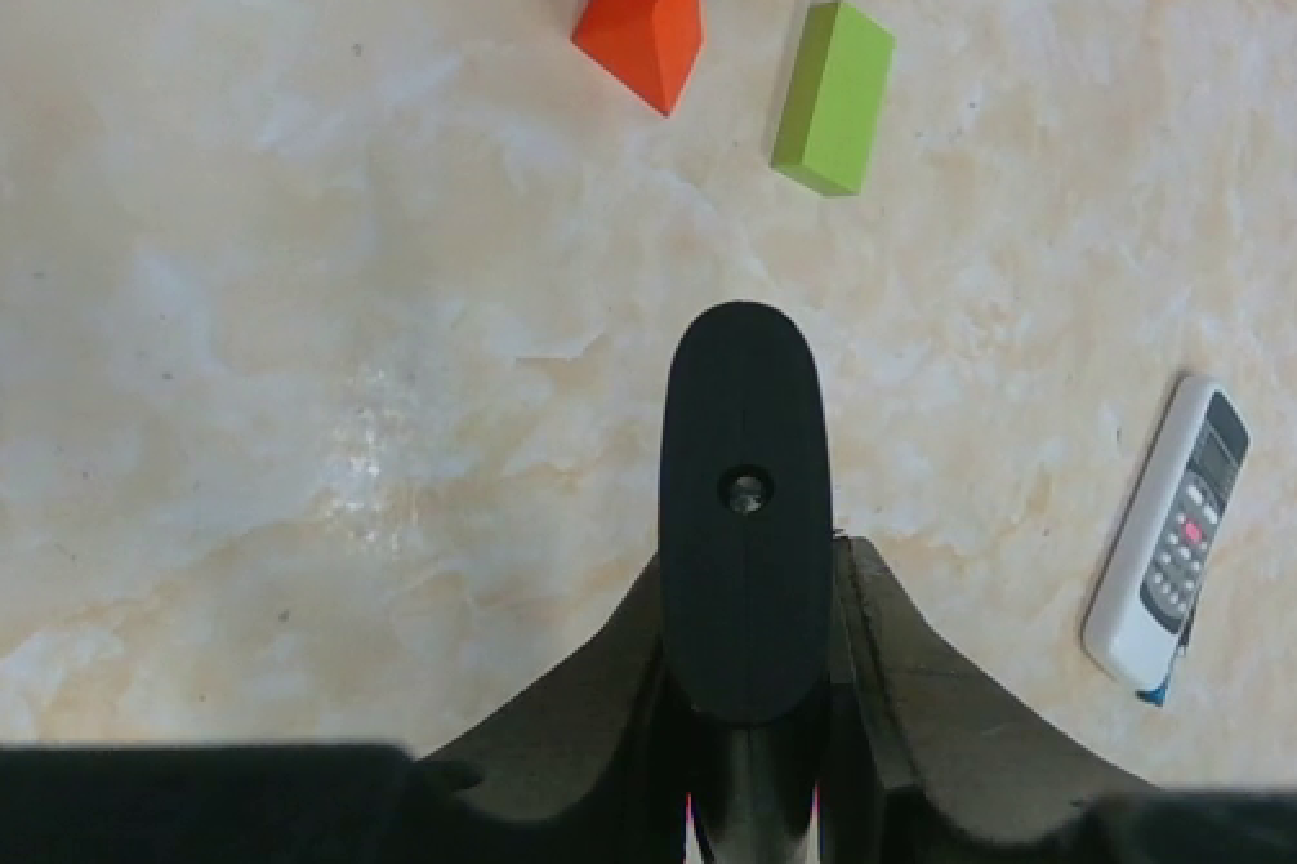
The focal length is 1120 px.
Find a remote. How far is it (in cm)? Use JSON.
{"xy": [1182, 496], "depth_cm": 46.9}
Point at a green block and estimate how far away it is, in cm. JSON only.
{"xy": [839, 73], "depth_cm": 31.9}
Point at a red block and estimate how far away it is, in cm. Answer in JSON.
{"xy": [635, 32], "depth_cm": 26.4}
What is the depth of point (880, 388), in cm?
36.3
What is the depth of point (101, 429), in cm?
21.5
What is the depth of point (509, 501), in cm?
27.6
